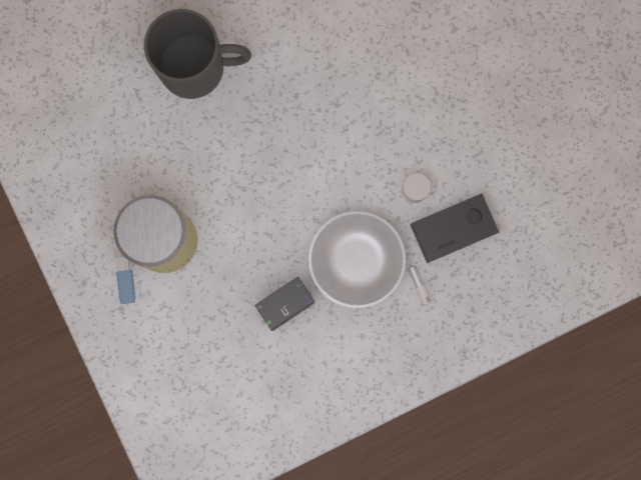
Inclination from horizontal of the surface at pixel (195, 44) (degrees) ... 0 deg
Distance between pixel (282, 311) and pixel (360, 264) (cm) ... 12 centimetres
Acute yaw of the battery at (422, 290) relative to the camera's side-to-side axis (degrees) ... 67 deg
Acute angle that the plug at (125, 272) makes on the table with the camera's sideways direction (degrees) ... 82 deg
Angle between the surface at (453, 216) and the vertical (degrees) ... 90 deg
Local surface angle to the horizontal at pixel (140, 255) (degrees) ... 1 deg
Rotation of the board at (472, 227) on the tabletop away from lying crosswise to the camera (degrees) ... 23 deg
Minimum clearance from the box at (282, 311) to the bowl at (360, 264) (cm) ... 1 centimetre
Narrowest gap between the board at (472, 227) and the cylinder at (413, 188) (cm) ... 2 centimetres
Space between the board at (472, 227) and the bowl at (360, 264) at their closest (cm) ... 2 centimetres
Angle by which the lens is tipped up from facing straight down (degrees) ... 6 deg
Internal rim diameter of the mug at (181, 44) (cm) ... 7 centimetres
